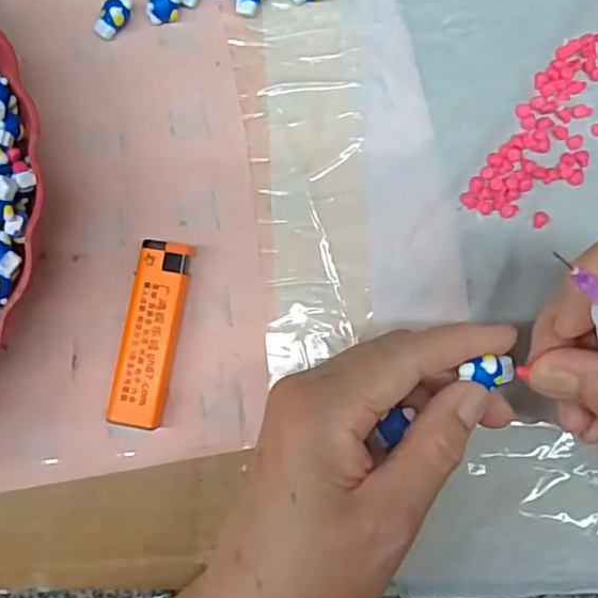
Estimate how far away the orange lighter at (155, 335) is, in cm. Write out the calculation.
Endpoints: (169, 241), (132, 428)
Actual size: about 8.4 cm
Size in pixels = sqrt((169 - 132)^2 + (428 - 241)^2) = 191 px
Focal length: about 620 px
Depth = focal length * actual size / size in pixels = 620 * 8.4 / 191 = 27.3 cm
